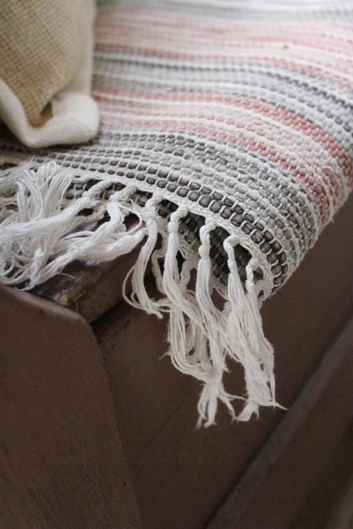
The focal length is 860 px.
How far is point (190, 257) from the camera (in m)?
0.514
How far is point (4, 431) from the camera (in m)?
0.487
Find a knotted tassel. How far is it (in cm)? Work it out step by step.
Location: (212, 334)
Opposite edges: (206, 219), (213, 422)
Span in pixels = √((213 - 206)² + (422 - 219)²) = 203 px
Actual span ≈ 12.0 cm
Distance = focal length · actual span / span in pixels = 860 · 12.0 / 203 = 50.8 cm
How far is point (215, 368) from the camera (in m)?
0.521
